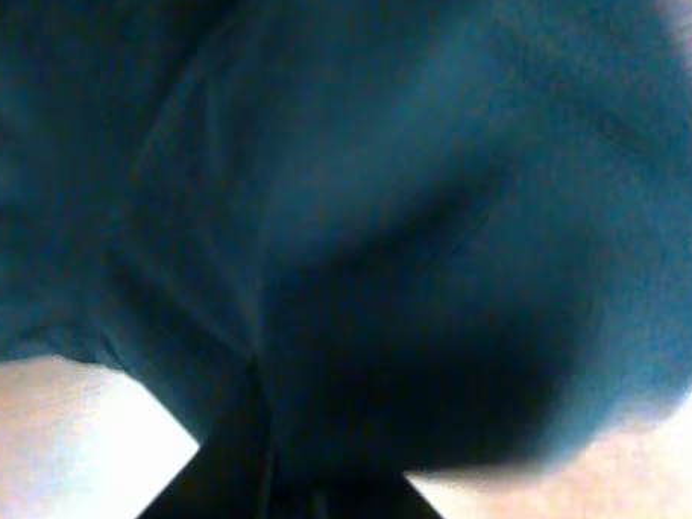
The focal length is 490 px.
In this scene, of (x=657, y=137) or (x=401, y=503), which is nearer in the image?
(x=401, y=503)

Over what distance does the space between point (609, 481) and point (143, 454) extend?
218mm

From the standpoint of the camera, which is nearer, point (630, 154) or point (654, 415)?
point (630, 154)

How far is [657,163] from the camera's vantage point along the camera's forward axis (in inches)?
5.16

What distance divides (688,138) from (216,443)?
0.132 meters

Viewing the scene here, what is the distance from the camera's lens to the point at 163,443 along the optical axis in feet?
0.819

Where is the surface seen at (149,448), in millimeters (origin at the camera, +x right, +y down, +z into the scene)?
(-106, 102, 255)

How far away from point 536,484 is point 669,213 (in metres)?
0.113

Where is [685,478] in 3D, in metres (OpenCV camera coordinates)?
(0.111, 0.072, 0.175)

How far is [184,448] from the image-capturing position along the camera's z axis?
0.245m

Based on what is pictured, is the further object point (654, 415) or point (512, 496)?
point (512, 496)

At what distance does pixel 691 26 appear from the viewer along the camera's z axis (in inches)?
4.87

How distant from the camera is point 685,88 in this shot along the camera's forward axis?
12.7cm

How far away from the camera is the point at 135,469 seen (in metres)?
0.267

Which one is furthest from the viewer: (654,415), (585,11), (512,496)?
(512,496)

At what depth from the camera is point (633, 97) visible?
0.128m

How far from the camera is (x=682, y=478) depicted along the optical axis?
17.5 cm

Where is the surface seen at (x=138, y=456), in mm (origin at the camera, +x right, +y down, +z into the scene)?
(-115, 109, 261)

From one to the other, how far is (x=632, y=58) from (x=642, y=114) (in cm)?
1.4

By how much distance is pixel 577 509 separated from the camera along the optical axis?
0.630 feet

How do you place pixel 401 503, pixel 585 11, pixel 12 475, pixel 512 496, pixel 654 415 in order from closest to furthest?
1. pixel 401 503
2. pixel 585 11
3. pixel 654 415
4. pixel 512 496
5. pixel 12 475

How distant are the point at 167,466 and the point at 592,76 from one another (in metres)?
0.256

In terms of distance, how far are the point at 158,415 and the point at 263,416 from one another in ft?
0.652
